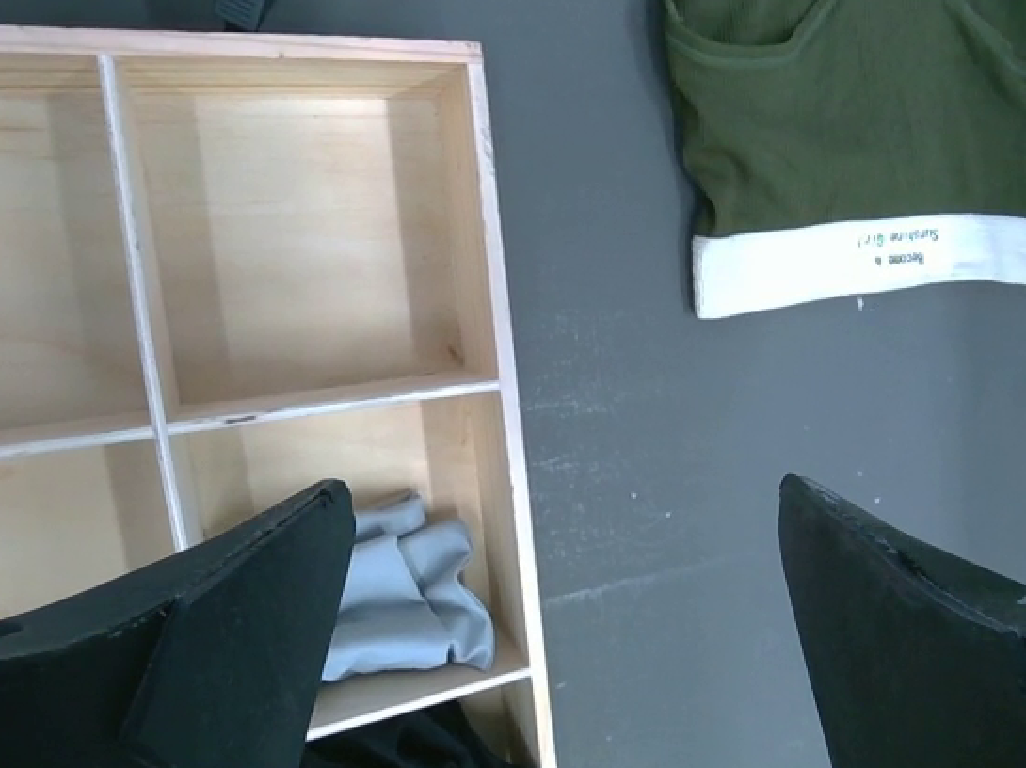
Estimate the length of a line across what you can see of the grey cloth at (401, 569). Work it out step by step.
True size ≈ 6.1 cm
Endpoints: (396, 500), (409, 669)
Size in the image = √((409 − 396)² + (669 − 500)²) = 169 px
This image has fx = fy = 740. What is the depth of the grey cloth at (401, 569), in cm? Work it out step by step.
Depth = focal length × true size / size in the image = 740 × 6.1 / 169 = 26.7 cm
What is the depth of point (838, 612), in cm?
11.5
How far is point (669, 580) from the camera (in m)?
0.35
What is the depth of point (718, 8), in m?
0.31
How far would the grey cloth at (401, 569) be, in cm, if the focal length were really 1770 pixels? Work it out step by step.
Depth = focal length × true size / size in the image = 1770 × 6.1 / 169 = 63.9 cm
